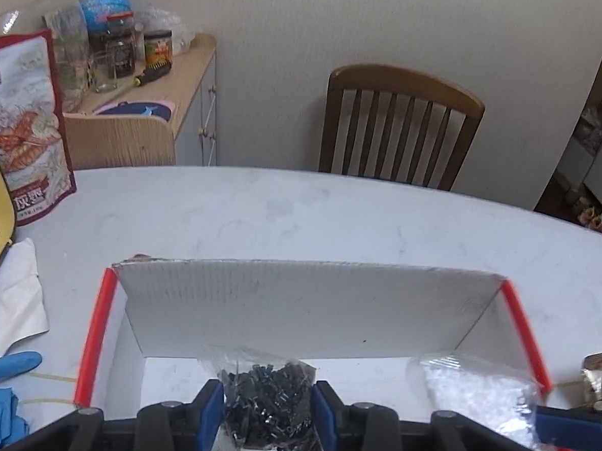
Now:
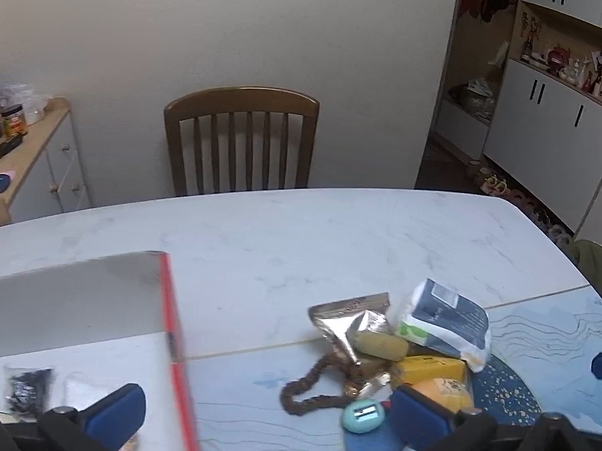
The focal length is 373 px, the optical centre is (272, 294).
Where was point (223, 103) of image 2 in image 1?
[390, 82]
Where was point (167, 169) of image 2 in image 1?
[314, 138]
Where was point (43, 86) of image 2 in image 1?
[189, 17]
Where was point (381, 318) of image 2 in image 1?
out of view
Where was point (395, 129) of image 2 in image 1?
[534, 147]
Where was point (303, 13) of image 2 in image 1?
[477, 11]
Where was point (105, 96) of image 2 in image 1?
[260, 44]
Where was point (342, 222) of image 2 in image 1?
[554, 256]
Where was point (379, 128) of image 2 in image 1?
[521, 143]
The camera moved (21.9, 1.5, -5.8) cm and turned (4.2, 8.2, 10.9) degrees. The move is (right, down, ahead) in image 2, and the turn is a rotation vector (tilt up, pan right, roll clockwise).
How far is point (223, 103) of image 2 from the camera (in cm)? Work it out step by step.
Match in image 1: (390, 82)
Lens distortion: too large to triangulate
Depth by eye ~ 92.8 cm
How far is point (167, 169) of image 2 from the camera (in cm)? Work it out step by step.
Match in image 1: (314, 138)
Lens distortion: too large to triangulate
Depth by eye ~ 112.8 cm
